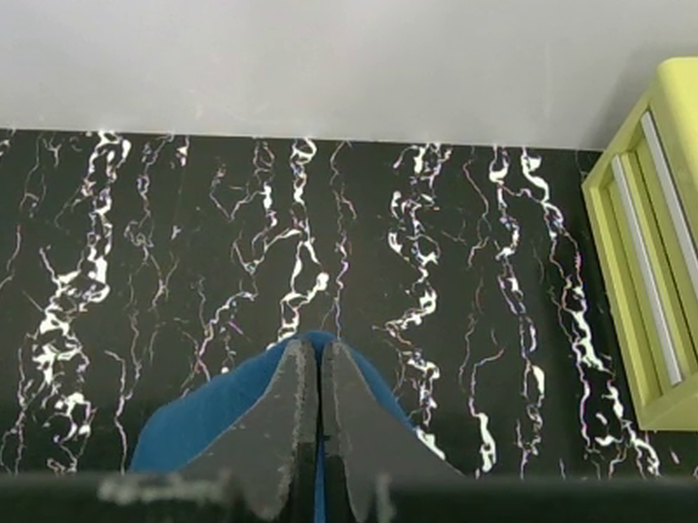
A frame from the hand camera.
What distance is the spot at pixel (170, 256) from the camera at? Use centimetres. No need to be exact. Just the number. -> 68
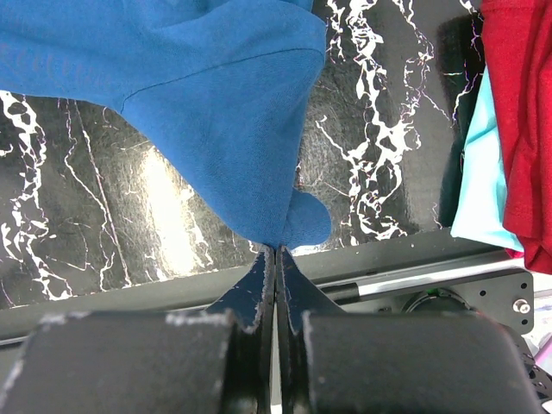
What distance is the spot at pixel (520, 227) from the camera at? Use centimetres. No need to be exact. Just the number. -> 27
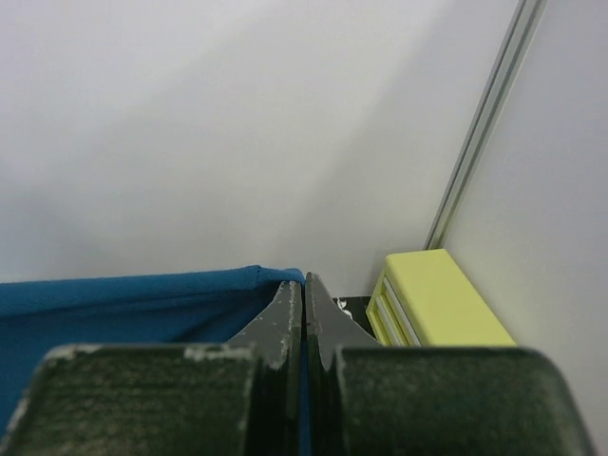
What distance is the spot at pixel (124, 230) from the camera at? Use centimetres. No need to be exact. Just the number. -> 71
